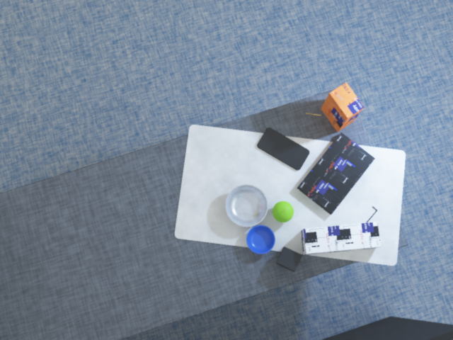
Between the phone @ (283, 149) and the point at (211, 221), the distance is 1 ft.
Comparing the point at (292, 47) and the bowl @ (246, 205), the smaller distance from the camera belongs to the bowl @ (246, 205).
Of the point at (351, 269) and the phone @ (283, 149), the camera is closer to the phone @ (283, 149).
